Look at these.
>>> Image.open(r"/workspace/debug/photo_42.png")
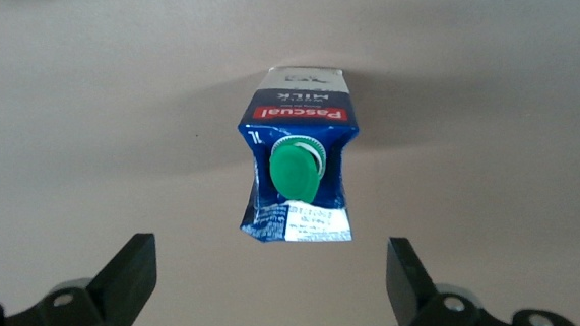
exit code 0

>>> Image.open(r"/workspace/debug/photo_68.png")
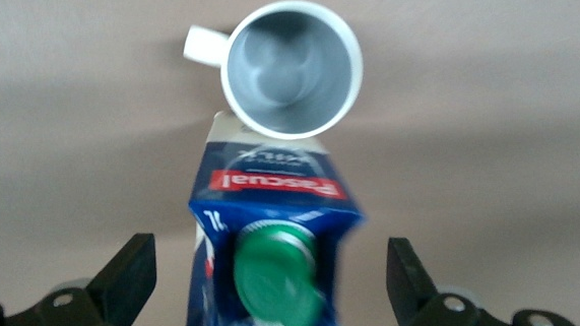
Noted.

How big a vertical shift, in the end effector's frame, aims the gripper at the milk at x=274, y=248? 9 mm up.
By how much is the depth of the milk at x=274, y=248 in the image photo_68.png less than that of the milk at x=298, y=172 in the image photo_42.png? 54 mm.
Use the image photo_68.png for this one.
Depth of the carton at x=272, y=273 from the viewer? 152 mm.
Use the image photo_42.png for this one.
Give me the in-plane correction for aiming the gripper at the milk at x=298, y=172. 11 mm right; 26 mm up.
